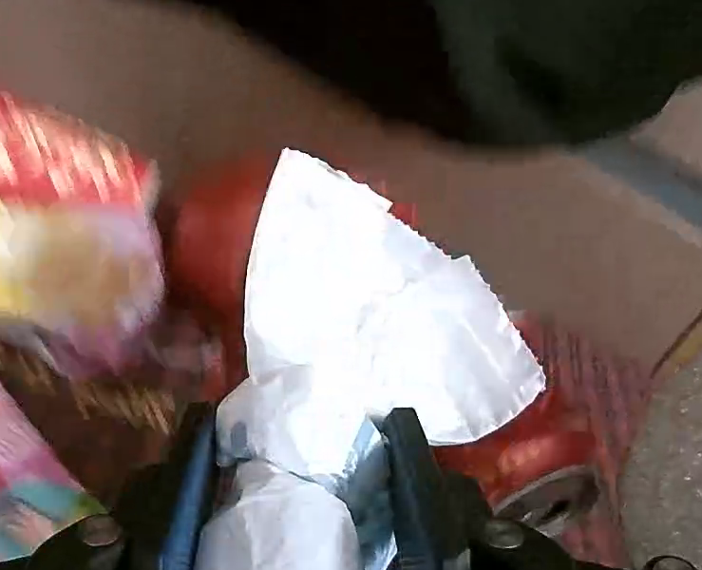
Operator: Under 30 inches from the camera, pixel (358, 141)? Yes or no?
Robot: Yes
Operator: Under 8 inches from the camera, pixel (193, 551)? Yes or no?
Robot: Yes
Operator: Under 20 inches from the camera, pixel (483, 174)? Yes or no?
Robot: Yes
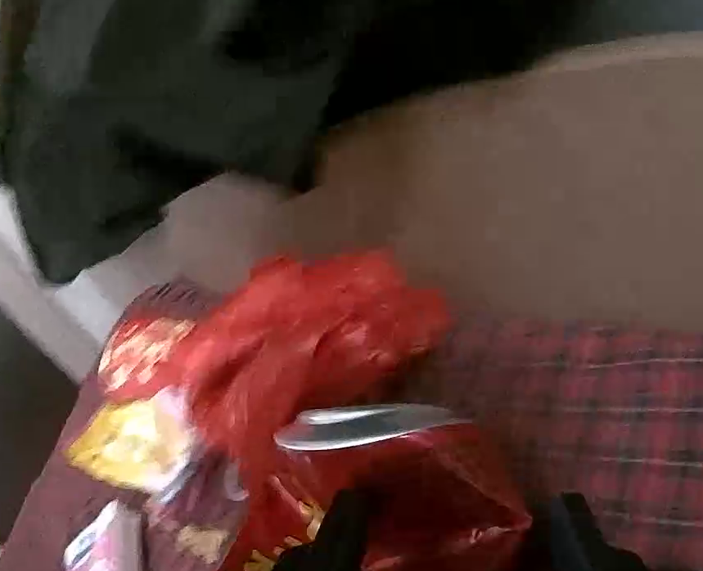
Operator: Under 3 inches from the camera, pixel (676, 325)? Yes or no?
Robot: No
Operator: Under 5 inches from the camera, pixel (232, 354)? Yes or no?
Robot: No
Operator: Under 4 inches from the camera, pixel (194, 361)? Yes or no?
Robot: No
